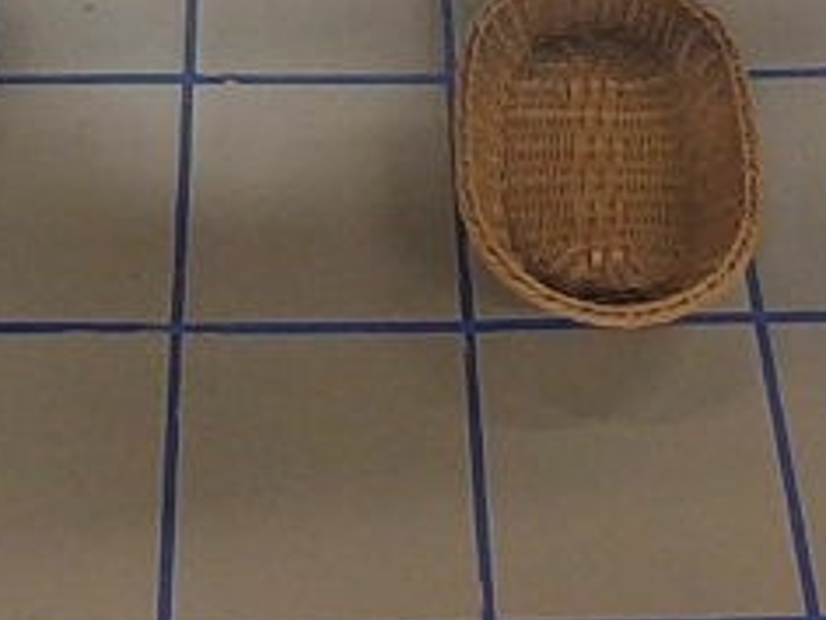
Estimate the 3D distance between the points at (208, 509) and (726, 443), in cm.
40.6
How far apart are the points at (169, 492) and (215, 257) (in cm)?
19.9
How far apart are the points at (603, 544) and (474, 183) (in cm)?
29.6
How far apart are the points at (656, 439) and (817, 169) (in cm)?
29.4
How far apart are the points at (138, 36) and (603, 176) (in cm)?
44.1
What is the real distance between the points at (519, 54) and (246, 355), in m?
0.37
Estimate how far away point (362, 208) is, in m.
1.11
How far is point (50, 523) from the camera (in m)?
0.98
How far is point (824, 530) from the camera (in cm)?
97.6
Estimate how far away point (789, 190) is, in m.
1.12
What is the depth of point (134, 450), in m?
1.01
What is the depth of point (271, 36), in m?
1.20
